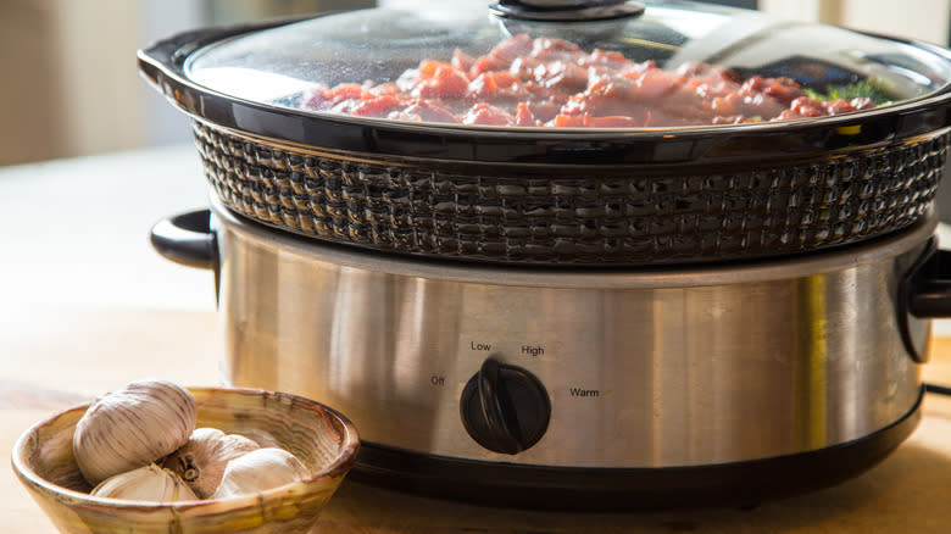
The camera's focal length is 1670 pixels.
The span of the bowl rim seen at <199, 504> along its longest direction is 13 cm.
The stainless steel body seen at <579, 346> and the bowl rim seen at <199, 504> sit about 16 cm from each other.
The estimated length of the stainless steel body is 29 cm.
